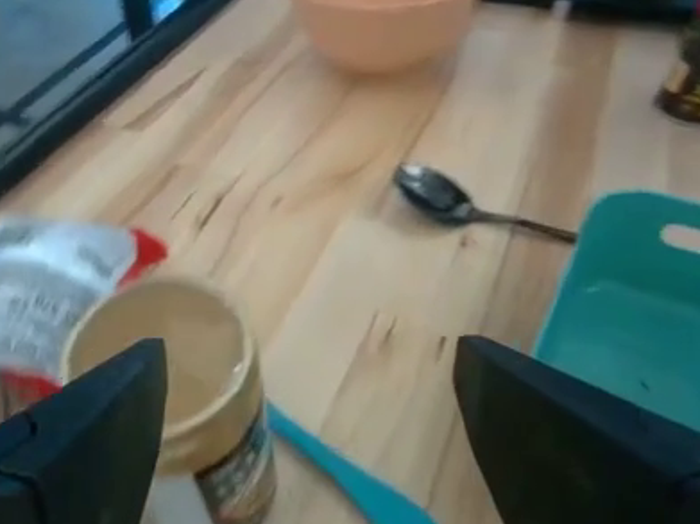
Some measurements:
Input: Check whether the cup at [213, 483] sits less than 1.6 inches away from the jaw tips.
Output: no
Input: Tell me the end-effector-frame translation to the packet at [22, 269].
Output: left: 5.2 inches, then down: 1.8 inches, then forward: 6.8 inches
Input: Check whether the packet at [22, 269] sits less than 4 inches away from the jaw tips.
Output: no
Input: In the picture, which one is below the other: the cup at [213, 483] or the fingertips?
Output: the cup at [213, 483]
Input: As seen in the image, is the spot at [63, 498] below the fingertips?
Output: yes
